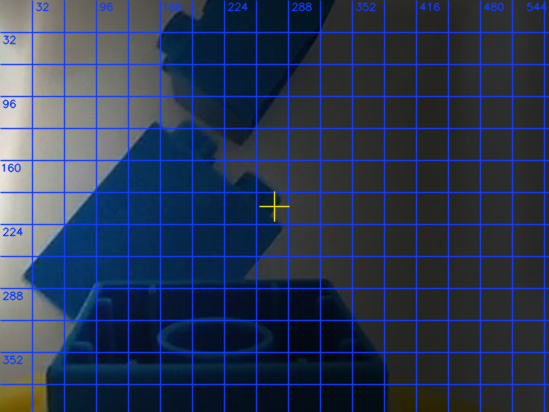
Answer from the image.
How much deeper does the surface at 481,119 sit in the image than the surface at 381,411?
9.5 cm.
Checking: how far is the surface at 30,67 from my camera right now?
16.5 cm.
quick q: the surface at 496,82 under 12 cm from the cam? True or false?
False.
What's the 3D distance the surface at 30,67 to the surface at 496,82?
10.5 cm.
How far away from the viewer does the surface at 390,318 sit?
16.9 cm.
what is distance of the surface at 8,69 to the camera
15.5 cm.
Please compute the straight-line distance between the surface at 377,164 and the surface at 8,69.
8.7 cm.
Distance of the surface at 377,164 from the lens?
17.2 cm.
